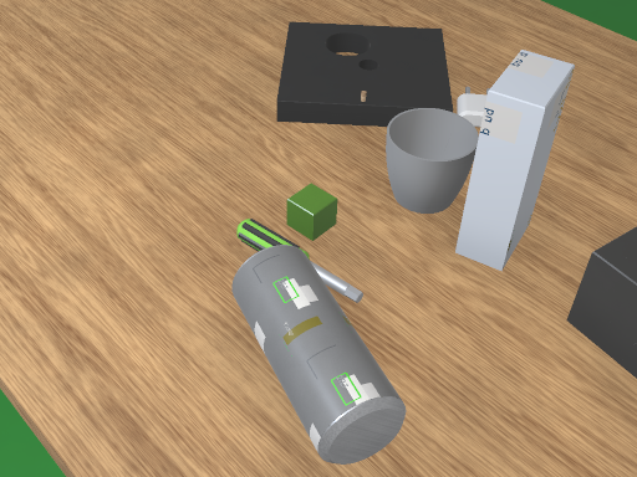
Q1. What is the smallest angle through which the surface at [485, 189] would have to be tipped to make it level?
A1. 90 deg

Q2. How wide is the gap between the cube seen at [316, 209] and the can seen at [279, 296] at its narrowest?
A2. 4.9 centimeters

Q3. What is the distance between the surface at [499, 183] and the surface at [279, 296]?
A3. 16.2 centimeters

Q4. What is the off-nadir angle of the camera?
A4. 47 deg

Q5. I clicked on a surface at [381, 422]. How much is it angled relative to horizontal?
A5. 90 deg

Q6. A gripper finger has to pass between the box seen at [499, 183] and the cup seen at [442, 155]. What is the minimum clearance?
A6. 1.4 centimeters

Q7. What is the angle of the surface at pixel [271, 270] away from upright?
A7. 76 deg

